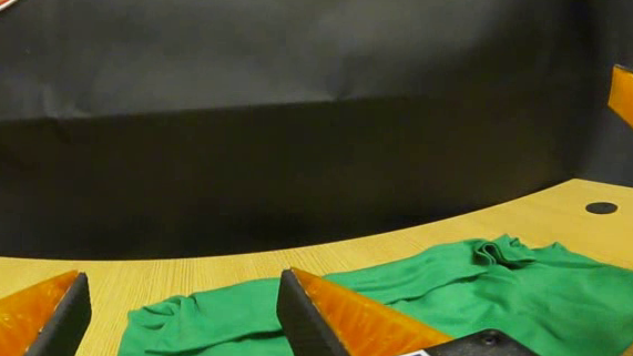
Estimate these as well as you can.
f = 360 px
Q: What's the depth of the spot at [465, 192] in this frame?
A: Around 46.4 centimeters
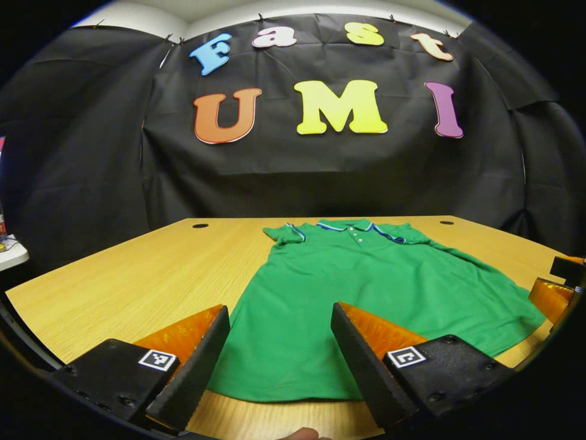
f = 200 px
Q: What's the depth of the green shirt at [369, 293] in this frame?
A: Around 20.5 centimeters
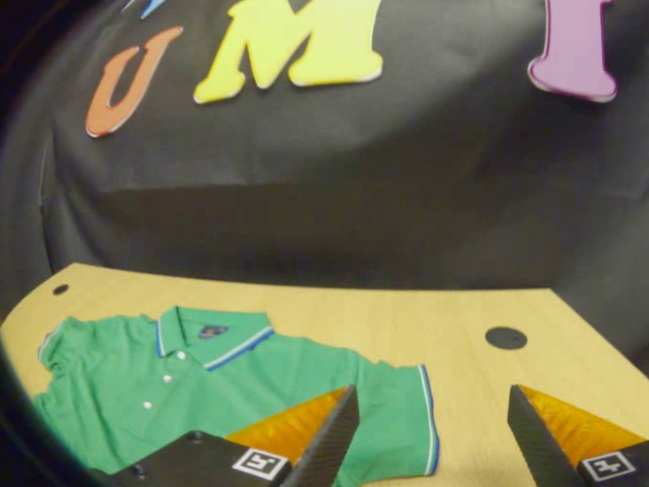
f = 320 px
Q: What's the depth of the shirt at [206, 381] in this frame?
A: Around 27.8 centimeters
